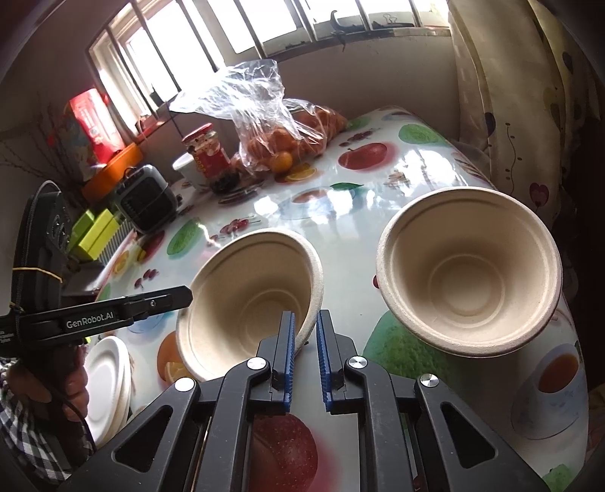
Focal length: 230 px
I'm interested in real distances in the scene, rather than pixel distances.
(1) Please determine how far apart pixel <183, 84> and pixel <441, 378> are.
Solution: 84.6 cm
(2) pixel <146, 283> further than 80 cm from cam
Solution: No
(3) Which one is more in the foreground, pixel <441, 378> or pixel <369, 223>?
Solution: Pixel <441, 378>
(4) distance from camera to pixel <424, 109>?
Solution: 45.4 cm
